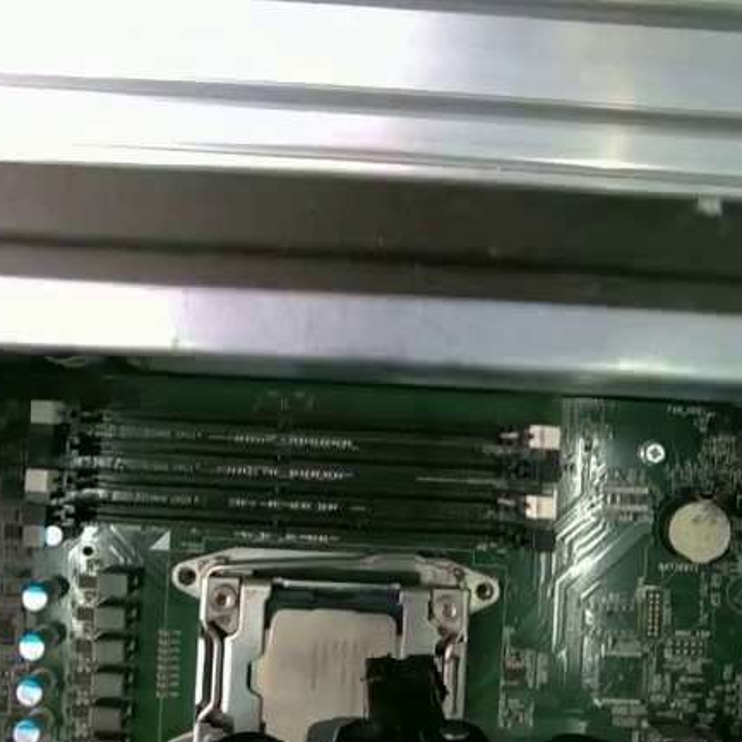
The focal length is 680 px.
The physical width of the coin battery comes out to 2.3cm.
